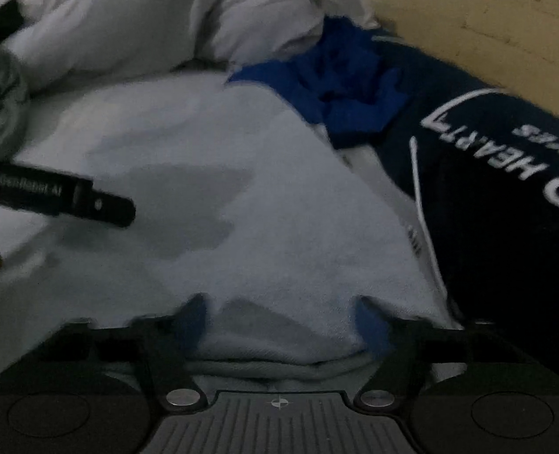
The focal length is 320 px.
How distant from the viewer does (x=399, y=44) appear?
0.575 meters

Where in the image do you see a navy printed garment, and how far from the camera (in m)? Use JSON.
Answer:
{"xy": [527, 209], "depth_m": 0.208}

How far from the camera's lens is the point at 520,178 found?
22.7 cm

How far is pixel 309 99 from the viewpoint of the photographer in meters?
0.478

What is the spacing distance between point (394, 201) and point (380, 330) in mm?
270

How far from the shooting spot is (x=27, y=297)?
174mm

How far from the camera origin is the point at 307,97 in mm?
477

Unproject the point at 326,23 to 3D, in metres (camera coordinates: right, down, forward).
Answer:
(0.100, -0.432, 0.604)

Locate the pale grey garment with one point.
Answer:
[241,209]

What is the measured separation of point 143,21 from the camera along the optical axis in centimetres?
50.0

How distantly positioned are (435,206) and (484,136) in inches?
3.85

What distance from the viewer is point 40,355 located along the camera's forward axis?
62 mm

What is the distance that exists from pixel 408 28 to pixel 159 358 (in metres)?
1.009

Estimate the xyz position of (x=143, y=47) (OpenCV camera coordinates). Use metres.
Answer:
(-0.268, -0.352, 0.541)

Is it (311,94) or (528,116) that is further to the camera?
(311,94)

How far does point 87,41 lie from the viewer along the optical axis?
456 mm

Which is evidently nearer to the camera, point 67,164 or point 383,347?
point 383,347

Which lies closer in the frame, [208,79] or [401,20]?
[208,79]

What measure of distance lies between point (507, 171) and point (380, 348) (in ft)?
0.788
